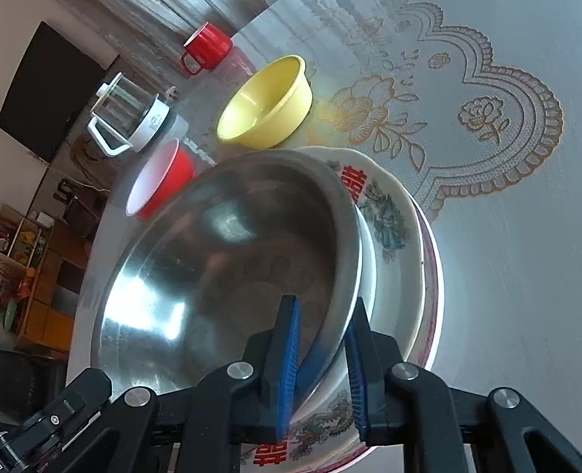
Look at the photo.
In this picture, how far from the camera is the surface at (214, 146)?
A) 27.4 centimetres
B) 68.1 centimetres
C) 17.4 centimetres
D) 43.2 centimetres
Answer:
D
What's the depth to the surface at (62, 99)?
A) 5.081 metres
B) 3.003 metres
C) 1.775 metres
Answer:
C
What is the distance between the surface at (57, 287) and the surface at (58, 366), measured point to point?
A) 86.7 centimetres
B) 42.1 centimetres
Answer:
A
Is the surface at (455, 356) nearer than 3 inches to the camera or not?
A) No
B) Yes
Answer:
A
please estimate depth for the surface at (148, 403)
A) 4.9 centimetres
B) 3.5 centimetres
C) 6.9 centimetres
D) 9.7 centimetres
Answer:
C
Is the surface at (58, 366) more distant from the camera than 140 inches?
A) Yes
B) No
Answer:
B
